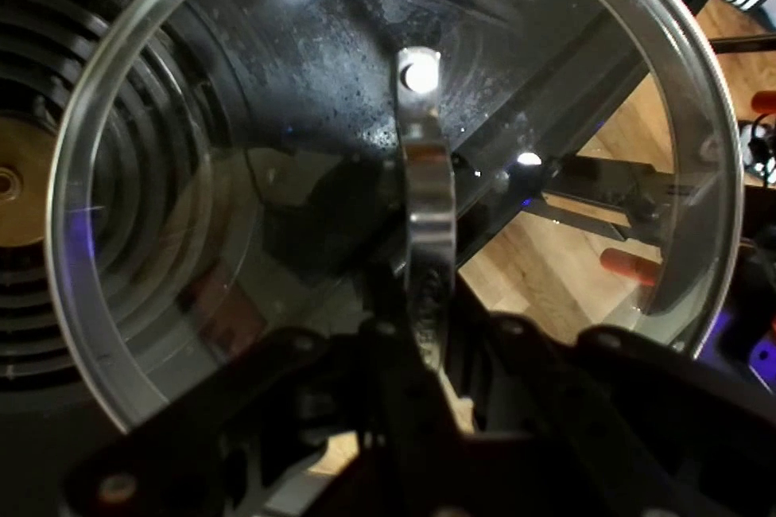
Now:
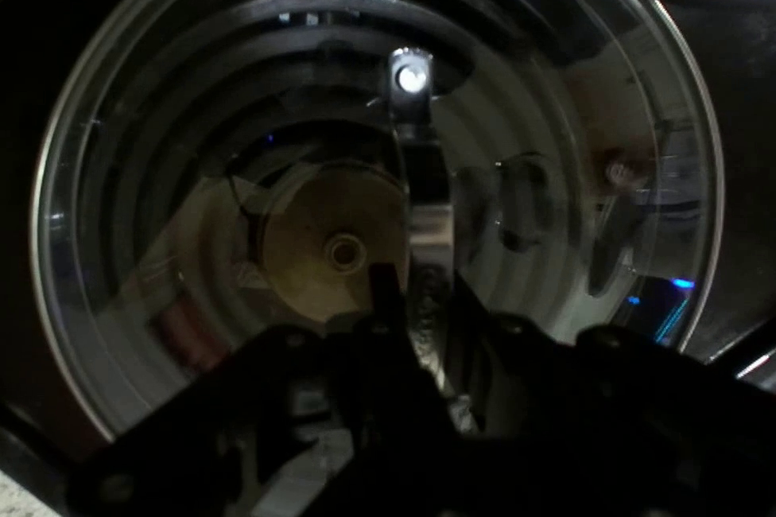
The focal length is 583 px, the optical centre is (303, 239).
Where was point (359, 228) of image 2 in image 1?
[16, 159]
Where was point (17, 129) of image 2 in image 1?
out of view
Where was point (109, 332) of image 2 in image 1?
out of view
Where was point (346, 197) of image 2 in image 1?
[1, 134]
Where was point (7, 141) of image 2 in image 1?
out of view
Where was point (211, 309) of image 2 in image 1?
out of view
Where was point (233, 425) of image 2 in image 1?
on the gripper
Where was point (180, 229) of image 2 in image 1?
out of view
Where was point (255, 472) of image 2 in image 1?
on the gripper
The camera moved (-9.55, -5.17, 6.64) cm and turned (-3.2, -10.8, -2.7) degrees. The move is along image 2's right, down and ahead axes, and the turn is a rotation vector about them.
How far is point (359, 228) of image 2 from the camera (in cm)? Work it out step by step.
In image 1: (16, 159)
Lens distortion: small
With the camera's turn undone = (16, 159) rotated by (3.2, 10.8, 2.7) degrees = (145, 122)
Disparity in x = 145 − 359 = -214 px
Pixels from centre = 145 − 303 = -158 px
Depth = (focal length × move right − pixels from centre × move ahead) ÷ disparity = (583 × (-9.55) − (-158) × 6.64) ÷ (-214) = (-5567.65 − (-1049.12)) ÷ (-214) = -4518.53 ÷ (-214) = 21.1 cm
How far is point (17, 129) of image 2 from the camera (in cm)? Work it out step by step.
In image 1: out of view, so can't triangulate
Depth by eye ≈ 21.2 cm
